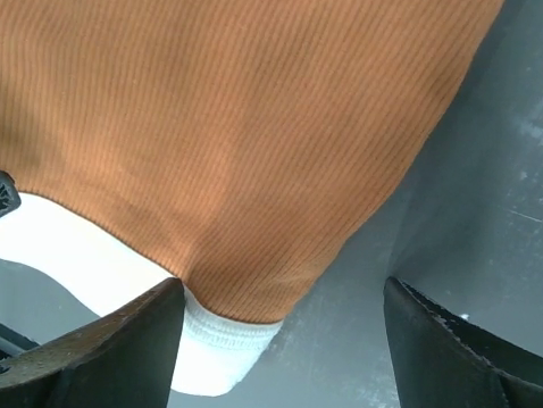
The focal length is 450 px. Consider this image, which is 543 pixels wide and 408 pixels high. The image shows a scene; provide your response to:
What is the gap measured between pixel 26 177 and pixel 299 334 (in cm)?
11.5

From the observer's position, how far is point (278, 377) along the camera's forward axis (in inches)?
7.12

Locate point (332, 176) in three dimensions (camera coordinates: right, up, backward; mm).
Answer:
(18, 8, -130)

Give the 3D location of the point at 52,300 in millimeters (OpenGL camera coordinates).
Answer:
(-102, -45, -210)

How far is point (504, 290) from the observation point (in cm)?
13.5

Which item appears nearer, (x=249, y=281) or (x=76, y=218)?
(x=249, y=281)

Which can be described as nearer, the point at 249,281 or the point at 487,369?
the point at 487,369

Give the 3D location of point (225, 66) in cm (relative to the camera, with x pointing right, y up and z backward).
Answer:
(-1.3, 3.9, -13.1)

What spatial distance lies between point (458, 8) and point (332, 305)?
0.333 feet

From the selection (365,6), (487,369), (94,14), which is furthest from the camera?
(94,14)

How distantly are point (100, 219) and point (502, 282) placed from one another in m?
0.14

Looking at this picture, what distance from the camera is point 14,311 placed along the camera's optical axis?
22.3 cm

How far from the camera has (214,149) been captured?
0.14 metres

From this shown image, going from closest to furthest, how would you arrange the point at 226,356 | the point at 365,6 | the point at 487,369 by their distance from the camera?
the point at 487,369
the point at 365,6
the point at 226,356

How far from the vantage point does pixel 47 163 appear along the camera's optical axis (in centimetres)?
16.0

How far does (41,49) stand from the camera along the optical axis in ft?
0.47

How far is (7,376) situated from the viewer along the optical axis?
7.1 centimetres

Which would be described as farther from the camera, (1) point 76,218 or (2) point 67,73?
(1) point 76,218

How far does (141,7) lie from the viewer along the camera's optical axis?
130 mm

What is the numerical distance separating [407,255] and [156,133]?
0.09 metres

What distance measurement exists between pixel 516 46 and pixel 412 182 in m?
0.04

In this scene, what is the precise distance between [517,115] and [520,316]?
6.4 cm

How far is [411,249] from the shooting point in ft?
0.46
